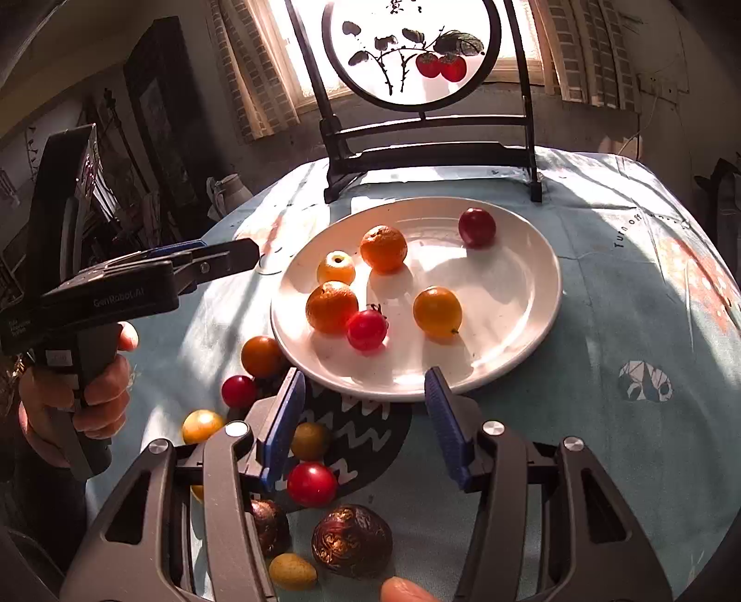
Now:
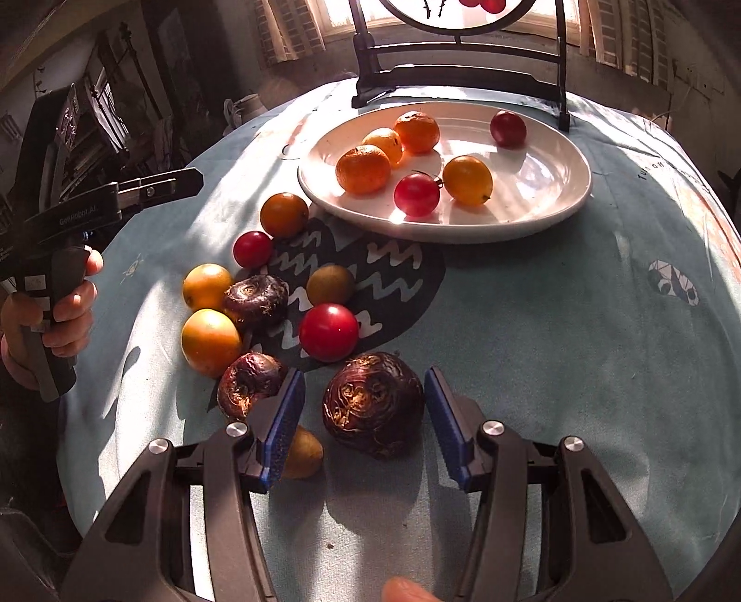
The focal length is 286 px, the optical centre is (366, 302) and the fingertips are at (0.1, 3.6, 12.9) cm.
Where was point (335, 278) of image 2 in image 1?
[312, 438]
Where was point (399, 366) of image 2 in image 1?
[369, 519]
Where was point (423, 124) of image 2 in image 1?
[388, 243]
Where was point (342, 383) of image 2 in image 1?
[324, 531]
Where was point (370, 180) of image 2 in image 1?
[338, 322]
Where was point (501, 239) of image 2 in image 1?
[470, 388]
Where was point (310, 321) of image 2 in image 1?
[294, 477]
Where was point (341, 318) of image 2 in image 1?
[320, 477]
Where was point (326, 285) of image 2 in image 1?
[305, 445]
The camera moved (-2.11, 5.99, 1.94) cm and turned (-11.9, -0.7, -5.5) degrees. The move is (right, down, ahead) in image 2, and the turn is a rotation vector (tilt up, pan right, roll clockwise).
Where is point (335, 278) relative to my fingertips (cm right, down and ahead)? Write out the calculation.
Match in image 1: (312, 438)
Lens distortion: too large to triangulate
Depth by eye ~ 15.7 cm
Right of the camera = (x - centre x) * depth / focal length = (335 - 366) * 15.7 / 286 = -1.7 cm
Down from the camera = (y - centre y) * depth / focal length = (278 - 302) * 15.7 / 286 = -1.3 cm
Offset = (right, down, depth) - fingertips = (-1.7, -1.3, 15.7) - (0.1, 3.6, 12.9) = (-1.8, -4.9, 2.8) cm
Is that point where the fingertips would close? no
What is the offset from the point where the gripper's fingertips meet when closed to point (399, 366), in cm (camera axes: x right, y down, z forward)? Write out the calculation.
Match in image 1: (369, 519)
Lens distortion: too large to triangulate
Depth by eye ~ 11.8 cm
Right of the camera = (x - centre x) * depth / focal length = (399 - 366) * 11.8 / 286 = 1.4 cm
Down from the camera = (y - centre y) * depth / focal length = (366 - 302) * 11.8 / 286 = 2.6 cm
Offset = (right, down, depth) - fingertips = (1.4, 2.6, 11.8) - (0.1, 3.6, 12.9) = (1.3, -1.0, -1.1) cm
Is that point where the fingertips would close? maybe
